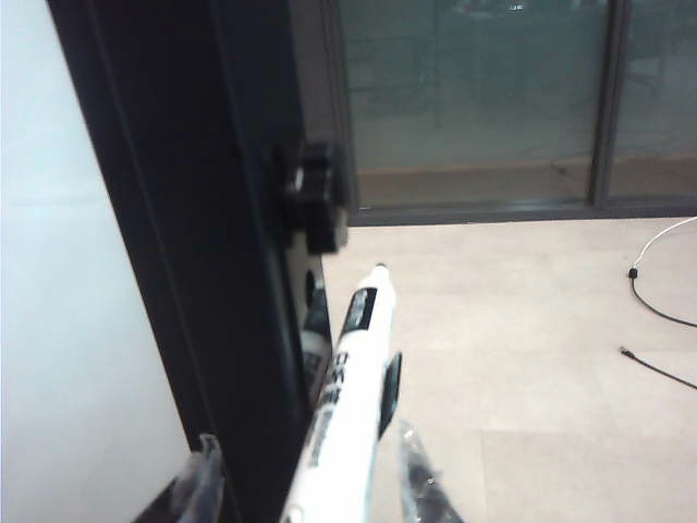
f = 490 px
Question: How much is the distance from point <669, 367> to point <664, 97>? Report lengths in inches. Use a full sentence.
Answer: Taking depth into account, point <669, 367> and point <664, 97> are 45.1 inches apart.

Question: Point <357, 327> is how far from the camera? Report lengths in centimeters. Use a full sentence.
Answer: In camera coordinates, point <357, 327> has a depth of 13.6 centimeters.

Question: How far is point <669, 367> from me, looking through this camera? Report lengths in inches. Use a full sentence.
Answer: The distance from the camera to point <669, 367> is 52.6 inches.

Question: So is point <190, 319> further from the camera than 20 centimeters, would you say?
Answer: no

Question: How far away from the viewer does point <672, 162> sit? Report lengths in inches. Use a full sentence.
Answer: From where the picture was taken, point <672, 162> is about 80.3 inches away.

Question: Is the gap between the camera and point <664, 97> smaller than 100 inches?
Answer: yes

